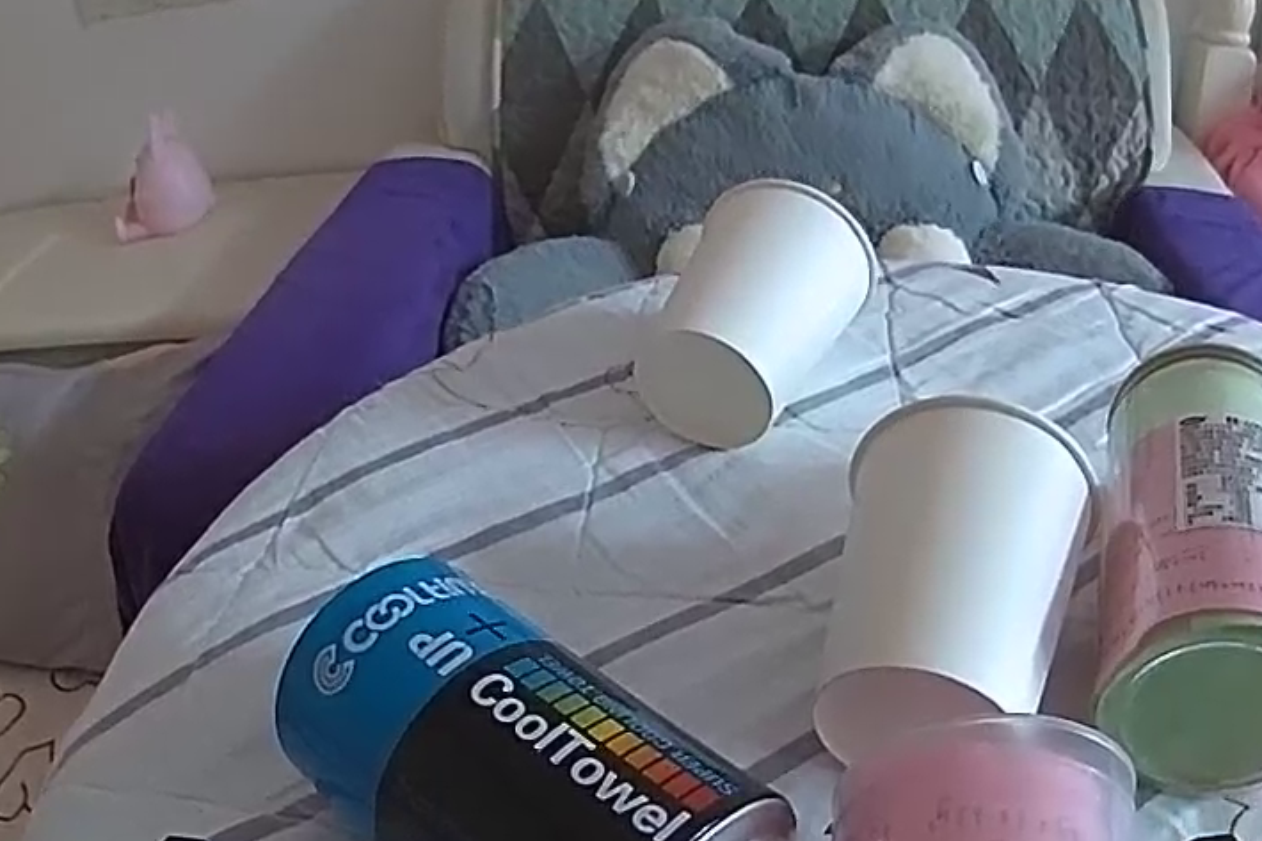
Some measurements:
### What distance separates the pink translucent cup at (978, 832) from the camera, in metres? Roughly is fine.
~0.20 metres

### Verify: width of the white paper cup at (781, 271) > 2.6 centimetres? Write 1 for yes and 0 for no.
1

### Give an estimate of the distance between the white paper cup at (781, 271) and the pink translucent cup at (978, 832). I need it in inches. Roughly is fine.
~9 inches

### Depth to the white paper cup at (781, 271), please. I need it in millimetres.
~384 millimetres

